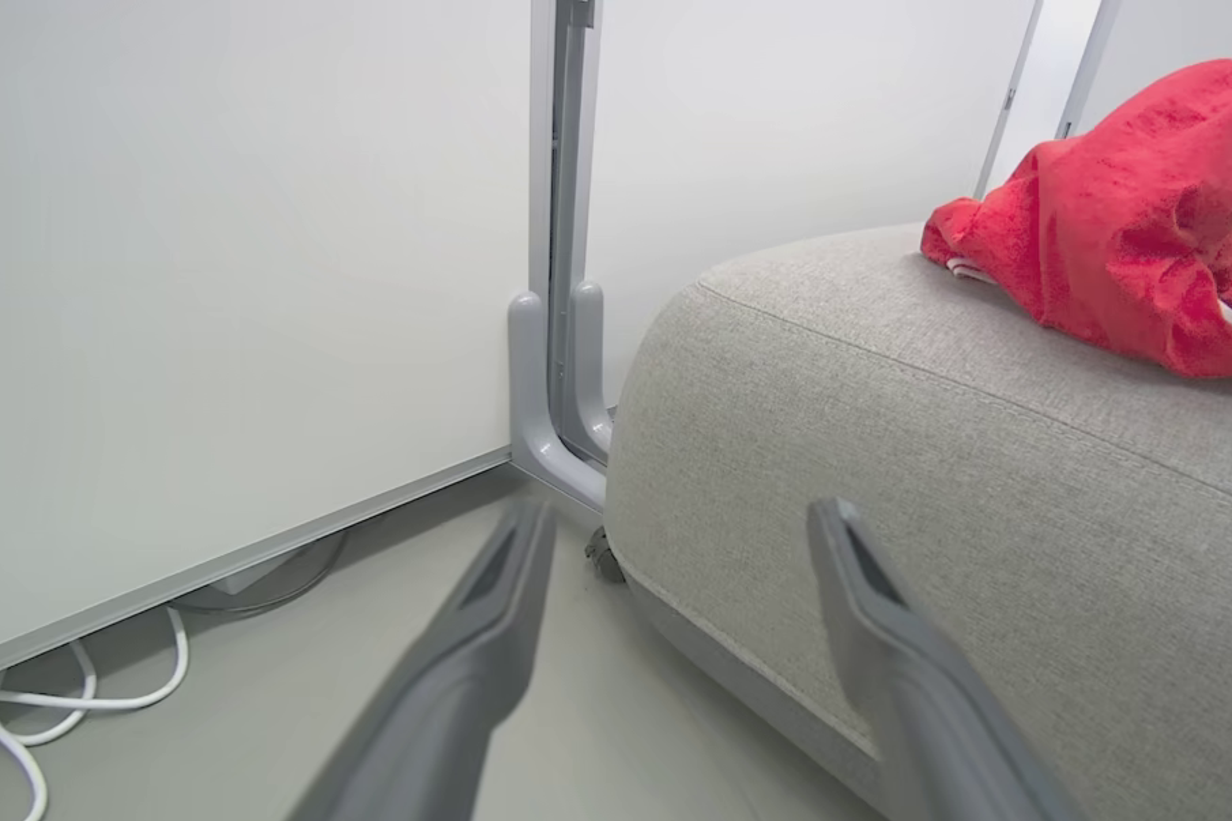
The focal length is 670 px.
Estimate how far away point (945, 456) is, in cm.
31.7
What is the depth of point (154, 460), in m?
0.452
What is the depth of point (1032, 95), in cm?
127.6
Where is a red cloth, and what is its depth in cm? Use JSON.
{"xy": [1104, 240], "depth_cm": 27.8}
